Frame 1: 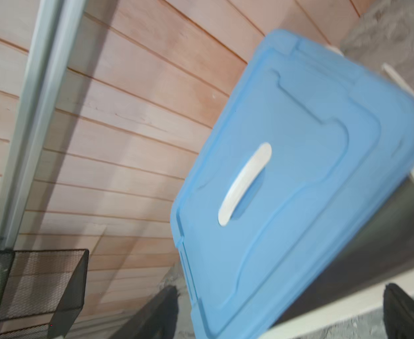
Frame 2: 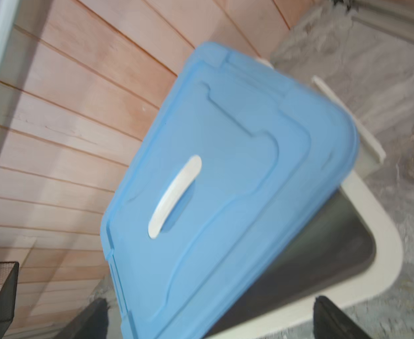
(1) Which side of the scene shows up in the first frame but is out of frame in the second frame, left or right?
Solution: left
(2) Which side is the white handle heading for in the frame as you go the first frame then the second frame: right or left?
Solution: left
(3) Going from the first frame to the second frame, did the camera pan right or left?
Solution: right
